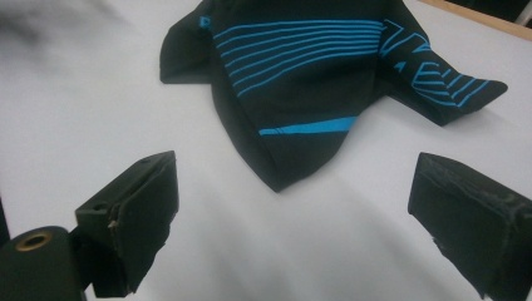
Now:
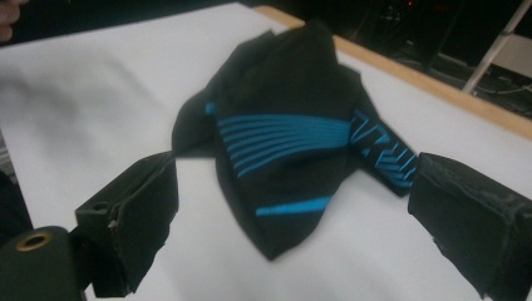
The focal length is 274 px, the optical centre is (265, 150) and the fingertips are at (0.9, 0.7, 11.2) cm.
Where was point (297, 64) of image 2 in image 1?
out of view
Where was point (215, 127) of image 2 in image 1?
[210, 44]
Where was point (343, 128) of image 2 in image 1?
[371, 31]
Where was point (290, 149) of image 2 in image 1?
[303, 60]
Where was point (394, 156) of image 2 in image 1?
[438, 71]
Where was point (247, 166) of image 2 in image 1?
[249, 83]
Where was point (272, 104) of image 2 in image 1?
[280, 6]
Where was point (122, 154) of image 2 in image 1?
[101, 89]
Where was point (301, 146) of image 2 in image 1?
[317, 55]
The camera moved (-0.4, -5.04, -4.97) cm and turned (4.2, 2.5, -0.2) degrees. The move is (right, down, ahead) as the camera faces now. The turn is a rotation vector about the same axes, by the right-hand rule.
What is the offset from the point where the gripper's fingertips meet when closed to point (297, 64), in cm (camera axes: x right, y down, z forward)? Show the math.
Same point in image 1: out of view, so can't triangulate
Estimated depth: about 25.4 cm
Right of the camera = (x - centre x) * depth / focal length = (297 - 265) * 25.4 / 274 = 3.0 cm
Down from the camera = (y - centre y) * depth / focal length = (64 - 150) * 25.4 / 274 = -8.0 cm
From the fingertips = (right, down, depth) - fingertips = (3.0, -8.0, 25.4) - (0.9, 0.7, 11.2) = (2.1, -8.7, 14.2) cm
If I closed now, would that point be between the fingertips? no
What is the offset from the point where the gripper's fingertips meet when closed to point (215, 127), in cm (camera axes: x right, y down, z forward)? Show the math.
Same point in image 1: (210, 44)
Lens distortion: small
With the camera's turn undone = (210, 44) rotated by (-4.2, -2.5, 0.2) degrees = (199, 65)
Shift in y = 65 - 127 = -62 px
Pixels from centre = 65 - 150 = -85 px
Depth = (focal length * move down - pixels from centre * move ahead) / shift = (274 * (-5.04) - (-85) * (-4.97)) / (-62) = (-1380.96 - 422.45) / (-62) = -1803.41 / (-62) = 29.1 cm
Right of the camera = (x - centre x) * depth / focal length = (215 - 265) * 29.1 / 274 = -5.3 cm
Down from the camera = (y - centre y) * depth / focal length = (127 - 150) * 29.1 / 274 = -2.4 cm
From the fingertips = (right, down, depth) - fingertips = (-5.3, -2.4, 29.1) - (0.9, 0.7, 11.2) = (-6.2, -3.1, 17.9) cm
If I closed now, would that point be between the fingertips? no
